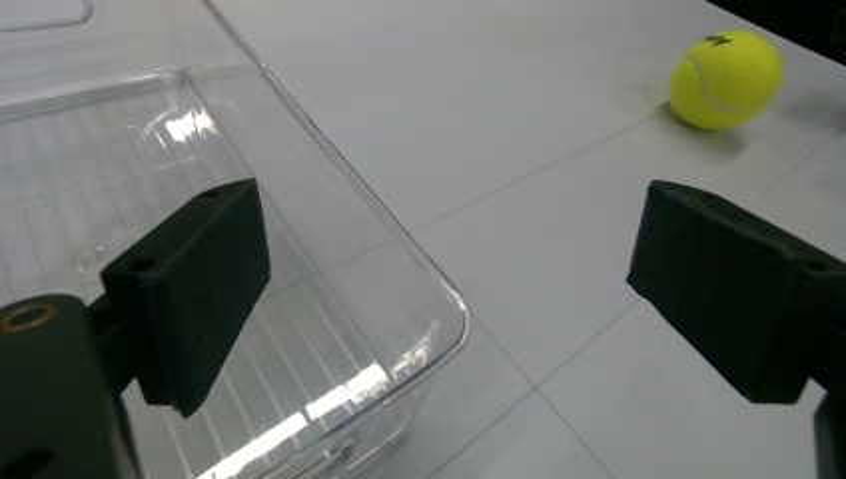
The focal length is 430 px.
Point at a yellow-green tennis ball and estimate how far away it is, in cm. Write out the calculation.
Position in the image: (727, 72)
Endpoints: (692, 47), (757, 112)
Span in the image = sqrt((757 - 692)**2 + (112 - 47)**2) = 92 px
Real span ~ 6.3 cm
Depth = focal length * real span / span in the image = 430 * 6.3 / 92 = 29.4 cm
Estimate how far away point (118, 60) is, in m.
0.26
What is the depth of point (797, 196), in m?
0.29
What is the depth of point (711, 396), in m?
0.18
